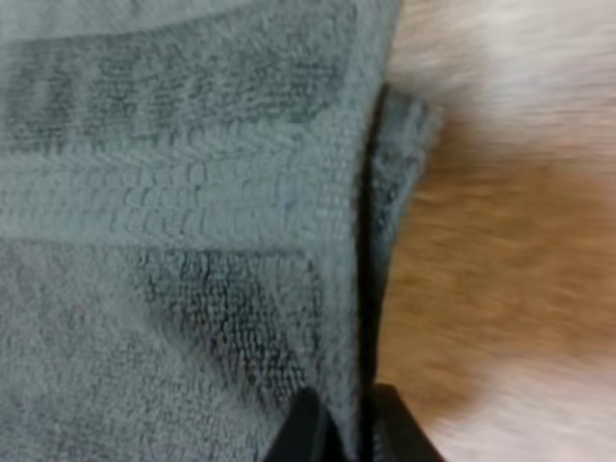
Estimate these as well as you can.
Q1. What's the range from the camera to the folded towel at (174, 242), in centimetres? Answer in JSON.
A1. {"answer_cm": 16.4}

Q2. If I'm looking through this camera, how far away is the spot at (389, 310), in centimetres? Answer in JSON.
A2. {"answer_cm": 20.0}

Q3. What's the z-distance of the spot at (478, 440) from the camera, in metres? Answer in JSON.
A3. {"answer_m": 0.206}

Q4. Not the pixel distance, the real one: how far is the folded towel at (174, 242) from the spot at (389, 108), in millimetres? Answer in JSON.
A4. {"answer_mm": 70}

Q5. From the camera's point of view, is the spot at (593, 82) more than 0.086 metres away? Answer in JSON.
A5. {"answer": true}

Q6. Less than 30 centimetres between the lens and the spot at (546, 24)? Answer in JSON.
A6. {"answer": true}

